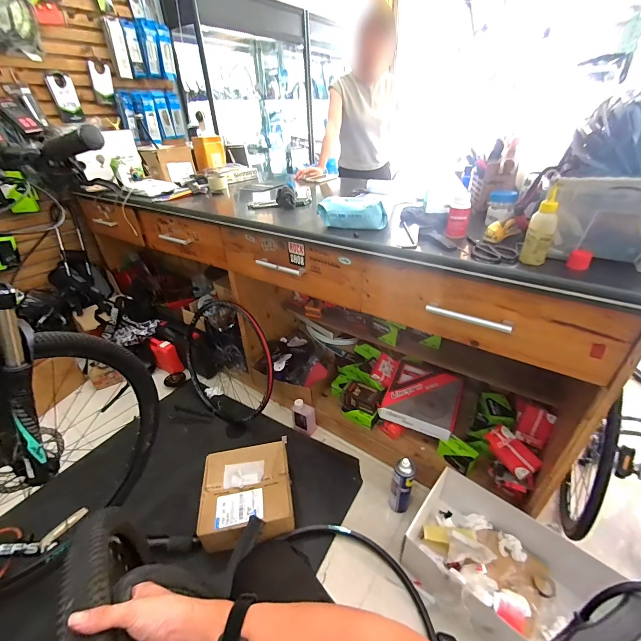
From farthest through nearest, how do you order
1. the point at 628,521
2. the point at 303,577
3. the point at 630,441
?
the point at 630,441 > the point at 628,521 > the point at 303,577

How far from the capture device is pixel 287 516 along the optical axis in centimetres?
95.9

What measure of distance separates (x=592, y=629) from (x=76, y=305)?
2187 millimetres

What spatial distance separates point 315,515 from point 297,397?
0.46 meters

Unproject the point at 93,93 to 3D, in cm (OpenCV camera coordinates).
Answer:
(-126.9, -127.2, 178.1)

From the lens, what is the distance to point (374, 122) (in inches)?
68.65

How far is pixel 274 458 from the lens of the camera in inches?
43.45

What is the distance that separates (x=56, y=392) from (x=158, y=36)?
208.9 centimetres

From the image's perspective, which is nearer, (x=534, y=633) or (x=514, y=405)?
(x=534, y=633)

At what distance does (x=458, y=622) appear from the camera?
2.700ft

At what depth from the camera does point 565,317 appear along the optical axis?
61.7 centimetres

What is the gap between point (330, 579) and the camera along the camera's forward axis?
3.104ft

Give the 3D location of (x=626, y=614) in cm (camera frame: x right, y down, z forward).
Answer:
(34.2, 32.8, 35.5)

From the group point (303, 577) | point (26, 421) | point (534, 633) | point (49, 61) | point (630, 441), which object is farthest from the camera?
point (49, 61)

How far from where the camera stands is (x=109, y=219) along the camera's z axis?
63.29 inches

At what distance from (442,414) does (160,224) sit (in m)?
1.38

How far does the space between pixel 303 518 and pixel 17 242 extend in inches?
76.35

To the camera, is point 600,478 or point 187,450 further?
point 187,450

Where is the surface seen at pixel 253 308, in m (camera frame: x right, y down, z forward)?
(-0.301, -0.055, 1.423)

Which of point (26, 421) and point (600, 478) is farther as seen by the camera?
point (600, 478)

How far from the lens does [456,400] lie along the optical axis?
1151mm

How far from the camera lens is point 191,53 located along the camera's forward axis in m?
2.00

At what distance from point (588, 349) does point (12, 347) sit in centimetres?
114.3
